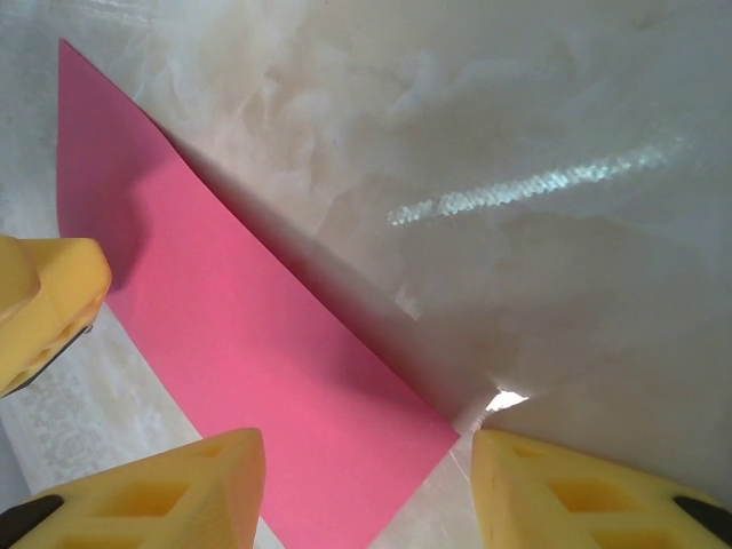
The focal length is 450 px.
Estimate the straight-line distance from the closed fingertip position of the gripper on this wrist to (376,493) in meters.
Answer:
0.030

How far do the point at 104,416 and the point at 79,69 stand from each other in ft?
0.634

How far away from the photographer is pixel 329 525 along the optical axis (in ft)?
0.440

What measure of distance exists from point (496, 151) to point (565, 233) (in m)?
0.017

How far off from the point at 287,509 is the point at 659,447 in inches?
4.65

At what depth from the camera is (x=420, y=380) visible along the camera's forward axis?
96mm

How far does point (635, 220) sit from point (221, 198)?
0.099 metres

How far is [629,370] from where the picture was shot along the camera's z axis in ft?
0.224

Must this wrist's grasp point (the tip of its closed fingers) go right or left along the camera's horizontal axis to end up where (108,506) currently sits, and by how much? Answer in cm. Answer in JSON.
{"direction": "left", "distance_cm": 3.8}

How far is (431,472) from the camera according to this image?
0.332 feet

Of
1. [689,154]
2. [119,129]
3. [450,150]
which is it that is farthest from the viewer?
[119,129]

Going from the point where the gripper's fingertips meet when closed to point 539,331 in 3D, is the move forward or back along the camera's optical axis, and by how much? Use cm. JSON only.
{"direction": "back", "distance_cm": 1.8}

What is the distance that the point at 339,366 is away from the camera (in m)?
0.111

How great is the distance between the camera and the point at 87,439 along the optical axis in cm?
30.1

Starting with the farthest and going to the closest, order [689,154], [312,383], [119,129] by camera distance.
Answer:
1. [119,129]
2. [312,383]
3. [689,154]

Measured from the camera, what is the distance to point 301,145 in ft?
0.323

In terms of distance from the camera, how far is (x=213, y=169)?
4.79 inches

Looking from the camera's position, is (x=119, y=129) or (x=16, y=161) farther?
(x=16, y=161)

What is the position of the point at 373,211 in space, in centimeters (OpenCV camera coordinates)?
(0.1, -1.4, 9.1)

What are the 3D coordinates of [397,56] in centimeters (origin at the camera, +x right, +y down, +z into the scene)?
(0.5, -3.9, 7.8)

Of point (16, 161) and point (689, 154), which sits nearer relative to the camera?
point (689, 154)

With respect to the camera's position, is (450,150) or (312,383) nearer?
(450,150)

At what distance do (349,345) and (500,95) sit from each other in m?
0.063

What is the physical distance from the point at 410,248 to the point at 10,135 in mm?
239

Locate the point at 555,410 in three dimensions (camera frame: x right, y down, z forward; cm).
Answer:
(3.3, 2.3, 7.8)

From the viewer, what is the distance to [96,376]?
247 mm

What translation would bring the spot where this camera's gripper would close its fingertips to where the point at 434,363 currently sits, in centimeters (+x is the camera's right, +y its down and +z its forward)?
(1.3, -1.8, -0.1)
